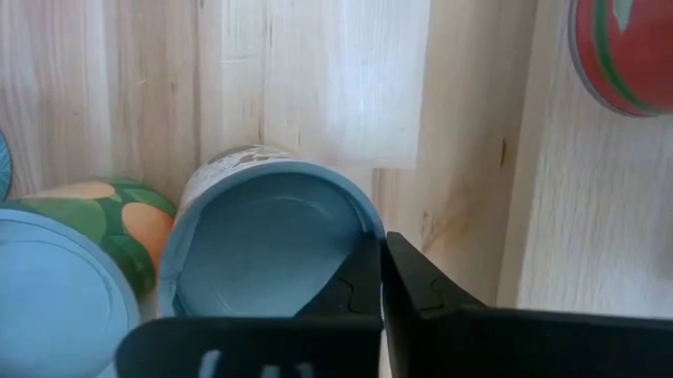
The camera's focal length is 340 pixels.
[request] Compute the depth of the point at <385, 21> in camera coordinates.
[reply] Depth: 14.8 cm.
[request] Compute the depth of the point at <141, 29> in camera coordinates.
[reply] Depth: 13.3 cm.
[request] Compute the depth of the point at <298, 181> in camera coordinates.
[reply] Depth: 10.4 cm.
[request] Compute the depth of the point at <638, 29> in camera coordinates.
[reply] Depth: 9.4 cm.
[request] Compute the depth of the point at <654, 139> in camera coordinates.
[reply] Depth: 12.7 cm.
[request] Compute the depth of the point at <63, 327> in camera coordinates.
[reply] Depth: 9.9 cm.
